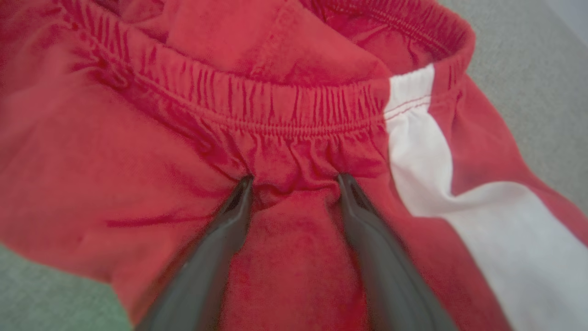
pixel 503,26 observed depth (centimetres):
10.5
pixel 532,150 observed depth (centimetres):
9.9
pixel 540,91 observed depth (centimetres):
10.5
pixel 504,57 observed depth (centimetres):
10.2
